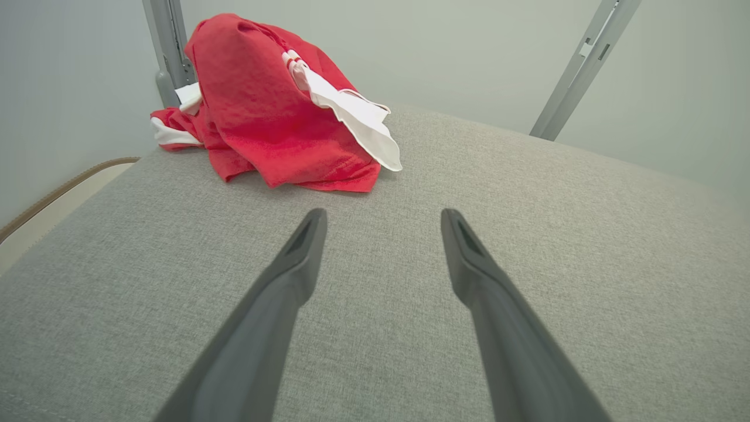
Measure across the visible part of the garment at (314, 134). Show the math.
Physical span ≈ 16.7 cm
Endpoints: (197, 76), (379, 167)
Span in the image = √((379 - 197)² + (167 - 76)²) = 203 px
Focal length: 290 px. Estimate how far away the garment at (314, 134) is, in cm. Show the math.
Distance from the camera = focal length × physical span / span in the image = 290 × 16.7 / 203 = 23.9 cm
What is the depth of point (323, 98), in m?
0.229
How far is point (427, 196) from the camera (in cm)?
28.9
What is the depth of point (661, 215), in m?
0.341
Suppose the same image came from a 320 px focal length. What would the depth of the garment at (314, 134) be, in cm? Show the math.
Distance from the camera = focal length × physical span / span in the image = 320 × 16.7 / 203 = 26.3 cm
